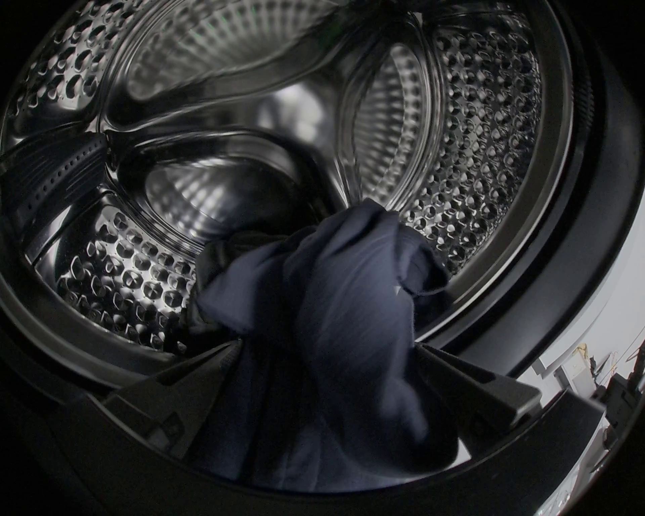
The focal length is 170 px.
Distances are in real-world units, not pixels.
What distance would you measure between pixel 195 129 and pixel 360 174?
0.234 metres

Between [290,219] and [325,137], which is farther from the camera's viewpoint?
[290,219]

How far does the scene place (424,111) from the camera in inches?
8.79

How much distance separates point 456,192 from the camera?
0.228 meters

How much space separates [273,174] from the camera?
0.667 ft

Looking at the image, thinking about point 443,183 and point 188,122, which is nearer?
point 188,122

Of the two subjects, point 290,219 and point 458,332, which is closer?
point 458,332

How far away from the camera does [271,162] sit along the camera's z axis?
7.50 inches

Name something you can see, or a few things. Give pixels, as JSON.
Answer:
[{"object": "bunched garment", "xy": [335, 322]}, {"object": "steel drum", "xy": [471, 134]}]

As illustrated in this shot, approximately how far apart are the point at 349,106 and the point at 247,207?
0.614 ft

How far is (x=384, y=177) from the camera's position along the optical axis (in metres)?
0.288

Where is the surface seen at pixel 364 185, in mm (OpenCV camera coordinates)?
(70, -121, 275)

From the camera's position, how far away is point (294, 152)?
0.620ft

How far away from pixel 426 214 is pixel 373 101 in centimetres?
19.6

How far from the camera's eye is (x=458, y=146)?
0.213m

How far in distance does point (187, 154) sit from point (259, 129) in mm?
91

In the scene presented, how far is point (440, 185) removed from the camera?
252 millimetres

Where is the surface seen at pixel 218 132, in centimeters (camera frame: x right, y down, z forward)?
(-11.5, -13.7, 14.7)
